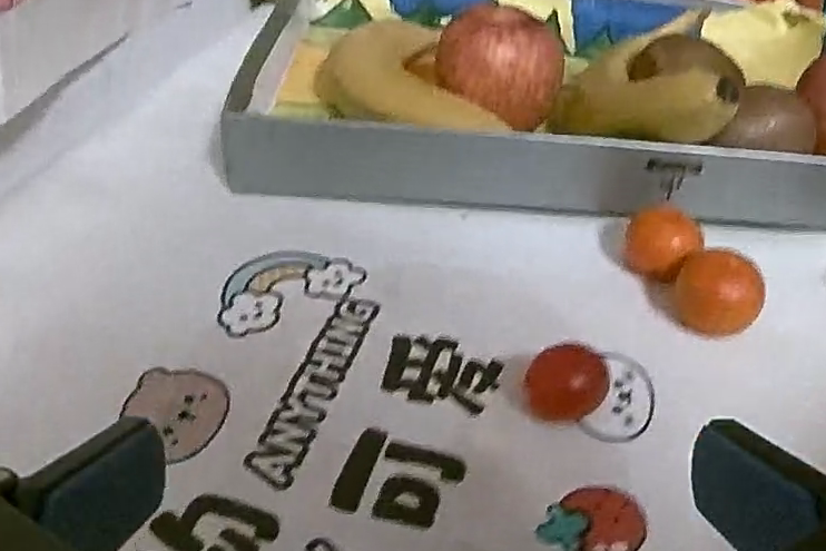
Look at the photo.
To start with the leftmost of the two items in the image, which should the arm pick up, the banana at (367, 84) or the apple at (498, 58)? The banana
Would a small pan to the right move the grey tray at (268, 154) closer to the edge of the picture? Yes
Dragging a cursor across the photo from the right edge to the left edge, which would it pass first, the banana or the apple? The apple
